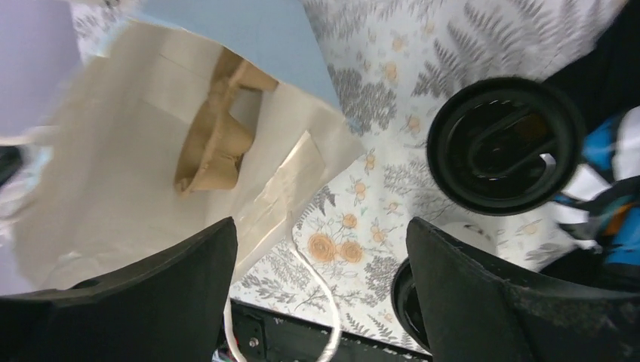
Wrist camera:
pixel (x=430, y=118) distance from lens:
32.6 cm
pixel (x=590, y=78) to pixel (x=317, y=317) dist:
39.4 cm
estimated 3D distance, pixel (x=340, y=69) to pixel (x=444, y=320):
30.5 cm
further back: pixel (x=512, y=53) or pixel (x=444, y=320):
pixel (x=512, y=53)
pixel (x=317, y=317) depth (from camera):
44.8 cm
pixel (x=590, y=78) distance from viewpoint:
24.8 cm
